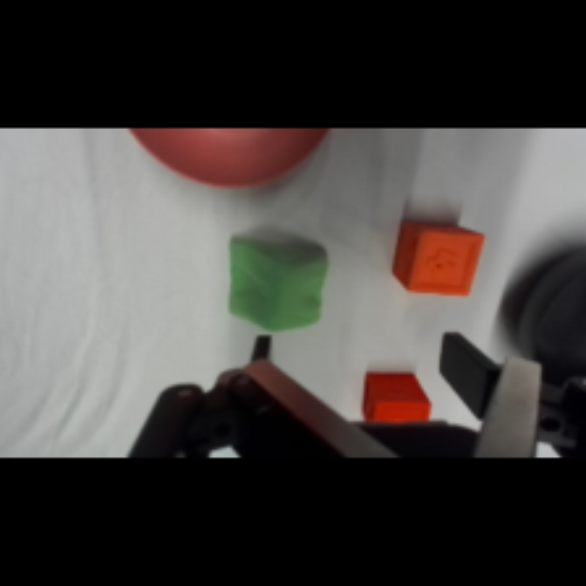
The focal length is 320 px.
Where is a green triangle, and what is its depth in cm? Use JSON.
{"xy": [275, 278], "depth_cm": 27.9}
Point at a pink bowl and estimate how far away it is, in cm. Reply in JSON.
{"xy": [228, 155], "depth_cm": 27.6}
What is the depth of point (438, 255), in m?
0.272
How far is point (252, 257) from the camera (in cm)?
29.0
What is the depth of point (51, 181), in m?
0.301
